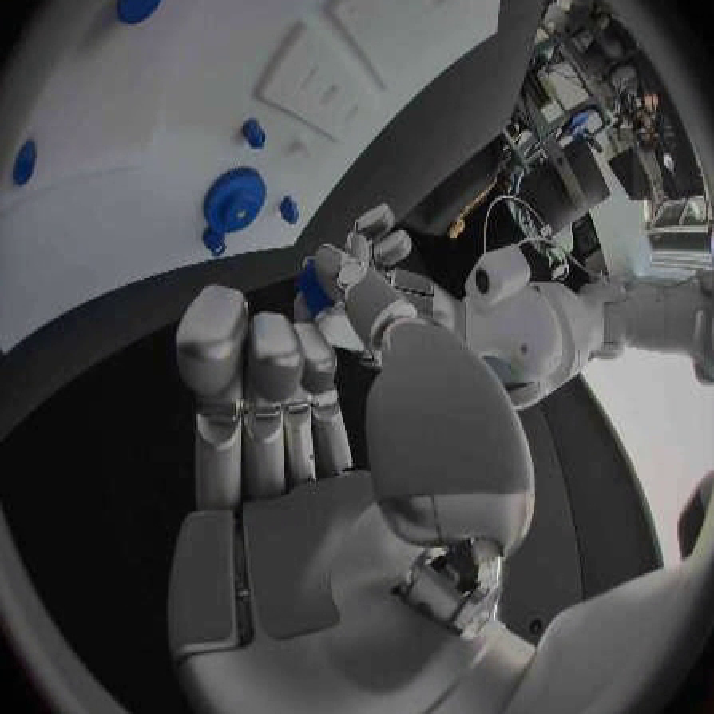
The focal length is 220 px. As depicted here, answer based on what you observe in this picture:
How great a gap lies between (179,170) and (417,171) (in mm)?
437

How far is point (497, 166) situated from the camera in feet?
3.016

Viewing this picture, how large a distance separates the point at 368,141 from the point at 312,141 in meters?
0.084

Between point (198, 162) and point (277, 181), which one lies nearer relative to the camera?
point (198, 162)

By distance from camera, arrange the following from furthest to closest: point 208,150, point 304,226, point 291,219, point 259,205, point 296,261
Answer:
1. point 296,261
2. point 304,226
3. point 291,219
4. point 259,205
5. point 208,150

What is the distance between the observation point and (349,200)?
334 millimetres

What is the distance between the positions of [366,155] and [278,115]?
16.6cm

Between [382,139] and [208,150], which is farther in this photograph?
[382,139]

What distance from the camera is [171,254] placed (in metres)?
0.150

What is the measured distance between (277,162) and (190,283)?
166mm

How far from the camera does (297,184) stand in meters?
0.207

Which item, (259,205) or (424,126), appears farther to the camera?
(424,126)

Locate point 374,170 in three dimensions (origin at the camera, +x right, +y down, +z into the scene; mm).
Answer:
(29, -237, 292)

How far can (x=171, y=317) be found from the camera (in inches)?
9.18

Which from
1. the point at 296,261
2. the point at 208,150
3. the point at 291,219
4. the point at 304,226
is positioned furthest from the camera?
the point at 296,261

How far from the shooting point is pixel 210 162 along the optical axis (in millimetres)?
112

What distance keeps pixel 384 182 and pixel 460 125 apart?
0.582ft

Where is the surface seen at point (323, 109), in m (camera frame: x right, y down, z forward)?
(-0.027, -0.163, 0.131)

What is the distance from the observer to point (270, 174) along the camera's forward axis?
16.8 centimetres

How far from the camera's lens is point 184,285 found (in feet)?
0.692

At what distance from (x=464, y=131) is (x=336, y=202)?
296 millimetres

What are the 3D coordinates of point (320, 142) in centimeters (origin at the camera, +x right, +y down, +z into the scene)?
(-3.5, -16.9, 17.1)

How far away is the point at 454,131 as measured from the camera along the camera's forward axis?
29.5 centimetres
